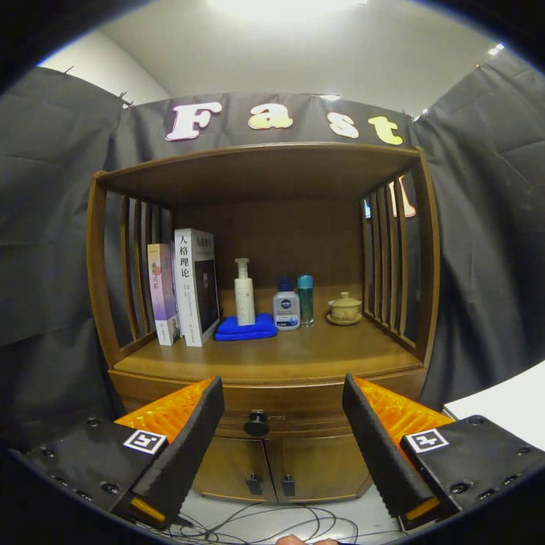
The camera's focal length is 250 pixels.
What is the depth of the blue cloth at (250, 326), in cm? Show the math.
Actual size ~ 12.3 cm
Endpoints: (218, 329), (274, 324)
Apparent size = sqrt((274 - 218)**2 + (329 - 324)**2) = 56 px
Distance from the camera = focal length * actual size / apparent size = 250 * 12.3 / 56 = 54.9 cm
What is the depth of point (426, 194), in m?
0.299
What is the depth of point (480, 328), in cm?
74.3
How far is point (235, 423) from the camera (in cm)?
33.0
